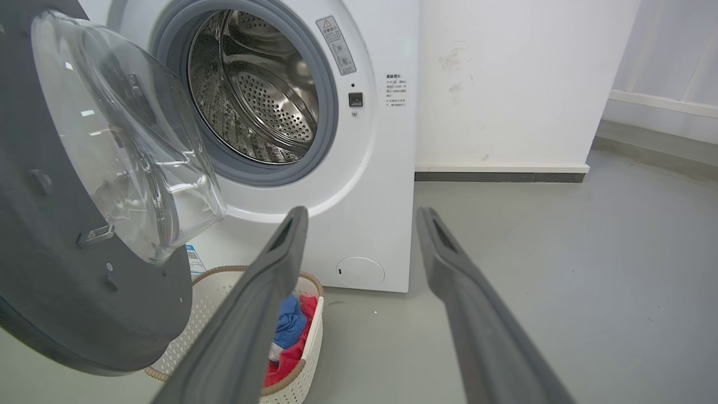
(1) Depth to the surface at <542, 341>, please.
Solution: 56 centimeters.
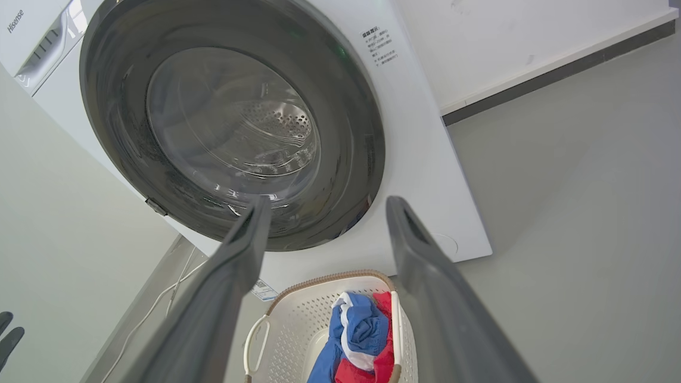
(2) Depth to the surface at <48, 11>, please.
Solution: 38 centimeters.
